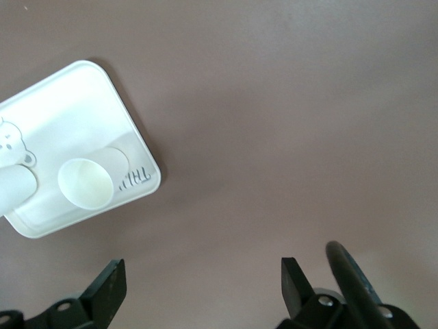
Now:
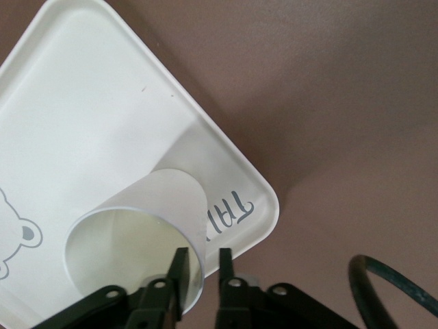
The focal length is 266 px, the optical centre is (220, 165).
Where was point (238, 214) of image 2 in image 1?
[142, 178]
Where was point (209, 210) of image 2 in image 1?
[128, 173]
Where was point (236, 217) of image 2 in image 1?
[141, 180]
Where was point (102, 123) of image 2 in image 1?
[86, 118]
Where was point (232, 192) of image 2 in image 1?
[141, 167]
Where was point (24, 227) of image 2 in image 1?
[28, 156]
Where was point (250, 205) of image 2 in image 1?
[149, 175]
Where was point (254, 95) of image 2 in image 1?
[160, 127]
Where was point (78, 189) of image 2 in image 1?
[65, 145]
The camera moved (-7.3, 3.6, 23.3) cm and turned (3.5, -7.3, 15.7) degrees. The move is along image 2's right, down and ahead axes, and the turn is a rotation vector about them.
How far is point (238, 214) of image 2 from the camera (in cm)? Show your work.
Same point in image 1: (142, 178)
Lens distortion: small
Without the rotation = (142, 178) rotated by (-3.5, 7.3, -15.7) degrees = (185, 209)
Parallax in x = 185 - 238 = -53 px
Pixels from centre = 185 - 220 = -35 px
Depth = (focal length × move right - pixels from centre × move ahead) / parallax = (266 × (-7.3) - (-35) × 23.3) / (-53) = (-1941.8 - (-815.5)) / (-53) = -1126.3 / (-53) = 21.3 cm
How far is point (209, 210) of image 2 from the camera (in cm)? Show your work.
Same point in image 1: (128, 173)
Lens distortion: small
Without the rotation = (128, 173) rotated by (-3.5, 7.3, -15.7) degrees = (171, 208)
Parallax in x = 171 - 209 = -38 px
Pixels from centre = 171 - 220 = -49 px
Depth = (focal length × move right - pixels from centre × move ahead) / parallax = (266 × (-7.3) - (-49) × 23.3) / (-38) = (-1941.8 - (-1141.7)) / (-38) = -800.1 / (-38) = 21.1 cm
